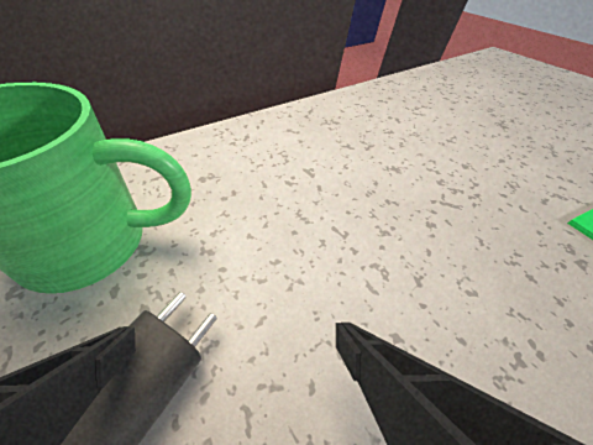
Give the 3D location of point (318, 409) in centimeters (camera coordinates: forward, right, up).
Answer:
(11.6, 0.8, -7.8)

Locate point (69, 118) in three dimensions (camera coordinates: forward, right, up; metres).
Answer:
(0.129, -0.117, 0.054)

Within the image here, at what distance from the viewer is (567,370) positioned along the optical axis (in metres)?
0.144

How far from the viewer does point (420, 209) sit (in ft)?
0.677

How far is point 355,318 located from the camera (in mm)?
145

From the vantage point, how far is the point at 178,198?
0.431ft

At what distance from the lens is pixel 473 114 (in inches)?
12.51

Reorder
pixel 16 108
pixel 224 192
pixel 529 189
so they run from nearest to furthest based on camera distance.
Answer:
pixel 16 108
pixel 224 192
pixel 529 189

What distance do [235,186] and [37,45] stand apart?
0.431 m

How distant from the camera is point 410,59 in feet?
5.499

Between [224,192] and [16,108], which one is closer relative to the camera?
[16,108]

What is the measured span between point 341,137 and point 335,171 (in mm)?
51

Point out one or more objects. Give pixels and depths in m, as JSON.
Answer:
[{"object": "mug", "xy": [35, 197], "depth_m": 0.092}, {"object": "charger", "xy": [142, 382], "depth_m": 0.093}]

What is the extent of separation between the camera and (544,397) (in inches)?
5.27

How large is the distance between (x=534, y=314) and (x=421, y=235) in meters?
0.067

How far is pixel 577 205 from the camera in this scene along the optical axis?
0.230 metres

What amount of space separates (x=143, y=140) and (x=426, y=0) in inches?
65.94
